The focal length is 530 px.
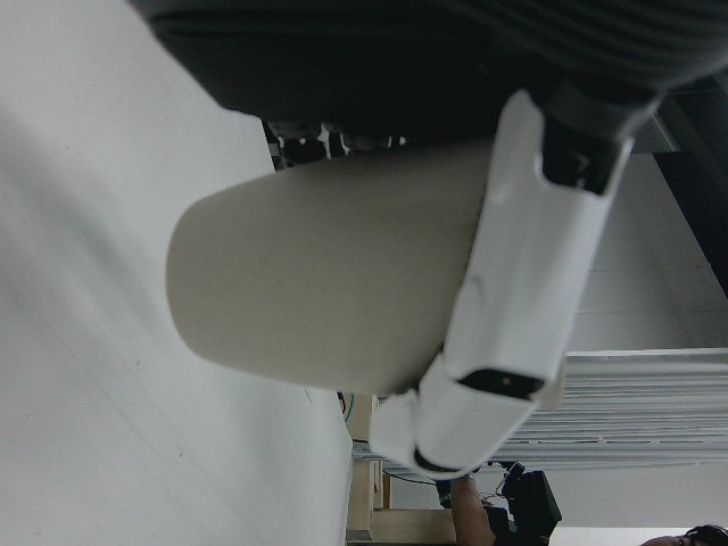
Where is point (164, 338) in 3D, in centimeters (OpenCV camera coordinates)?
(-14.3, 4.8, 37.4)

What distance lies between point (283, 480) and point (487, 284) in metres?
0.639

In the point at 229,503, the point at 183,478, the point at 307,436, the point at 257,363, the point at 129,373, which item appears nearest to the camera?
the point at 257,363

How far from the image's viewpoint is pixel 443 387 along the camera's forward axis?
0.094m

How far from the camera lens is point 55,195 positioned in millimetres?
268

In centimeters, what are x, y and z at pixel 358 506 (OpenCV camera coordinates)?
(-1.6, 54.7, 121.8)

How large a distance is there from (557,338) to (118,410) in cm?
30.3

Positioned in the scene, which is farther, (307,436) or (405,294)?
(307,436)

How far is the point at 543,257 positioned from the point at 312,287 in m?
0.054

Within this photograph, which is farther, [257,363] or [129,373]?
[129,373]

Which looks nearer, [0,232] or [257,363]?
[257,363]

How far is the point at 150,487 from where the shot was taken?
34.8 centimetres

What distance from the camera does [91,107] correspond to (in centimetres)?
30.0

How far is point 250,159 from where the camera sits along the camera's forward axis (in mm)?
575

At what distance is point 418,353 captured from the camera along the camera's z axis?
0.109m

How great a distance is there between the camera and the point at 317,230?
117 mm

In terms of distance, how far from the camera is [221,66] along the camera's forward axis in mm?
86

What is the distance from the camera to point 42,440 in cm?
25.3

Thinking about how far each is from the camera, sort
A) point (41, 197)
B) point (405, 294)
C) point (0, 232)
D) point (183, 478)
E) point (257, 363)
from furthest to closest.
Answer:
point (183, 478), point (41, 197), point (0, 232), point (257, 363), point (405, 294)

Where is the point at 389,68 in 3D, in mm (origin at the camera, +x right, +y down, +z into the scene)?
(4, -32, 82)

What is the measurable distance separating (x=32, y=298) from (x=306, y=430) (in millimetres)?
582

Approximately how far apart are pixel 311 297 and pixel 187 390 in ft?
1.073

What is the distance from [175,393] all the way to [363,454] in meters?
0.911
